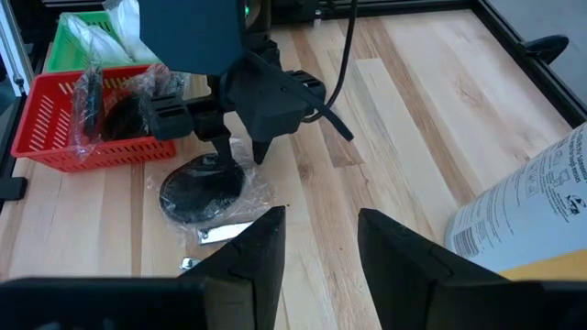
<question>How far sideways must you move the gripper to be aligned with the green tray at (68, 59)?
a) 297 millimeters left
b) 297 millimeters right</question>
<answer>a) 297 millimeters left</answer>
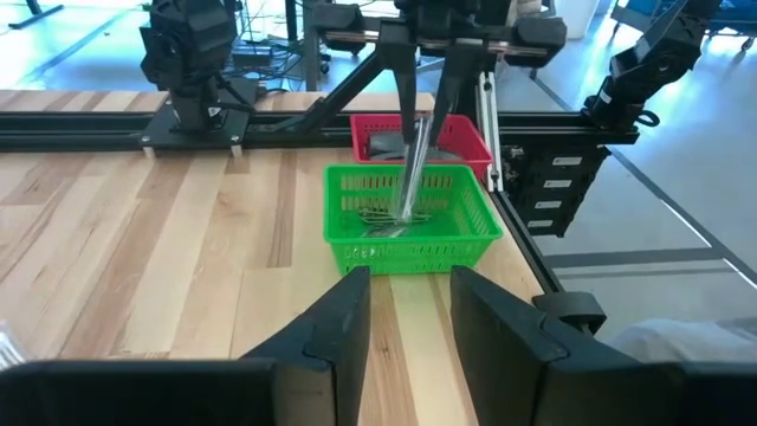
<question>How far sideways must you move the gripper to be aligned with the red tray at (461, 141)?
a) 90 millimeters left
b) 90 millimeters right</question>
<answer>b) 90 millimeters right</answer>
